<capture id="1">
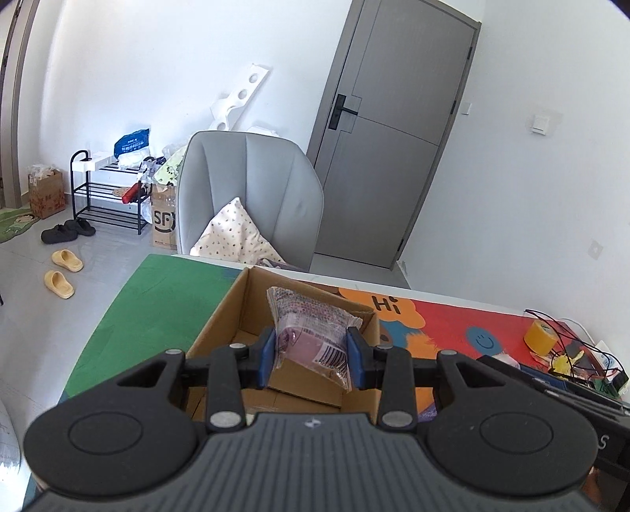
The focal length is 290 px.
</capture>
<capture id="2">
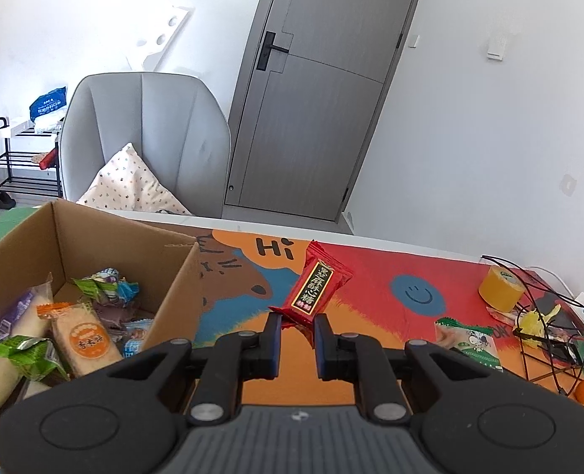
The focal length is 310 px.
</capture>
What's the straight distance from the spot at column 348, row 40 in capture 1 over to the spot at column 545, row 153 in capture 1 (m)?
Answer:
About 1.22 m
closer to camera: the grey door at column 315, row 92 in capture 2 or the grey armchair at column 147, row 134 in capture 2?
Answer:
The grey armchair
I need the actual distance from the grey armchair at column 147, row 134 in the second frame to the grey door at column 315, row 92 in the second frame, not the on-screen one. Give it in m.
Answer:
About 1.17 m
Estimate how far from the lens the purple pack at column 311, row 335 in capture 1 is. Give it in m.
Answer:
About 0.13 m
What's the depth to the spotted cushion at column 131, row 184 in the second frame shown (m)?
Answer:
About 0.66 m
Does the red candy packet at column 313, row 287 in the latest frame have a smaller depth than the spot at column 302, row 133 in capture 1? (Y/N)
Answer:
Y
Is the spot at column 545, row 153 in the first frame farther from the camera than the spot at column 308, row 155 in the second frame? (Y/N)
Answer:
N
